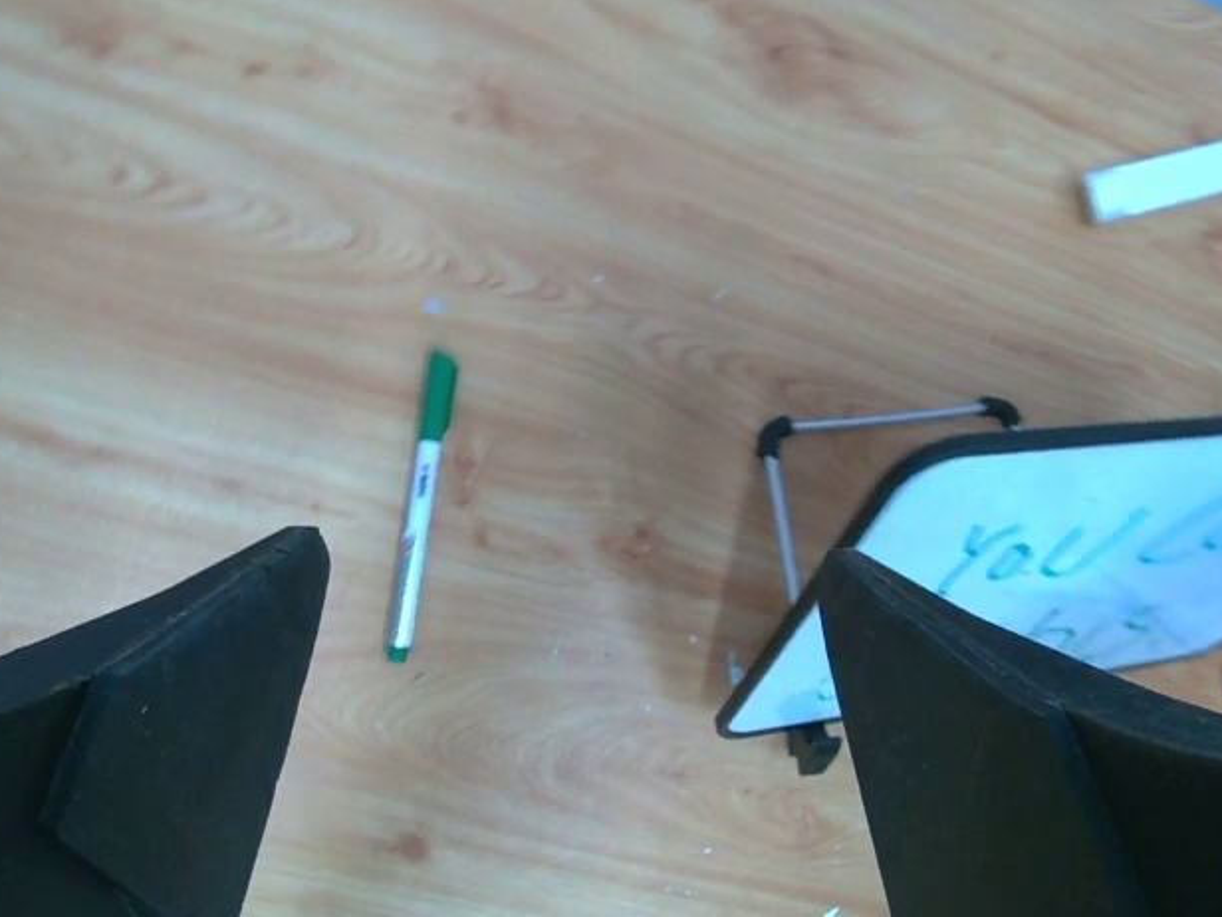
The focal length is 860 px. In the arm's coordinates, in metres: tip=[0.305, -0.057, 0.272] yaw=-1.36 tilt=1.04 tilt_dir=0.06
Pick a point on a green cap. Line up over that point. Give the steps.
Green cap: at (443, 370)
Where the gripper would land: (435, 566)
Error right in the image ≈ -0.002 m
Error up in the image ≈ 0.090 m
Image right, in the arm's axes = (cos(yaw), sin(yaw)) = (cos(-1.36), sin(-1.36)) = (0.209, -0.978)
Image up, in the arm's axes = (-sin(yaw), cos(yaw)) = (0.978, 0.209)
Move = error right × image right + error up × image up = -0.002 × (0.209, -0.978) + 0.090 × (0.978, 0.209) = (0.088, 0.021) m
Goal = tip + move = (0.305, -0.057) + (0.088, 0.021) = (0.393, -0.036) m
Length of the move = √(0.088² + 0.021²) = 0.090 m
Lined up before the move (within 0.02 m)? 0.090 ≥ 0.02, so no
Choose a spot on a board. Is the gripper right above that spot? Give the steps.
Board: at (1121, 538)
Where the gripper would land: (435, 566)
Error right in the image ≈ 0.237 m
Error up in the image ≈ 0.015 m
Image right, in the arm's axes = (cos(yaw), sin(yaw)) = (cos(-1.36), sin(-1.36)) = (0.209, -0.978)
Image up, in the arm's axes = (-sin(yaw), cos(yaw)) = (0.978, 0.209)
Move = error right × image right + error up × image up = 0.237 × (0.209, -0.978) + 0.015 × (0.978, 0.209) = (0.064, -0.229) m
Goal = tip + move = (0.305, -0.057) + (0.064, -0.229) = (0.369, -0.286) m
Length of the move = √(0.064² + (-0.229)²) = 0.238 m
Lined up (within 0.02 m)? 0.238 ≥ 0.02, so no
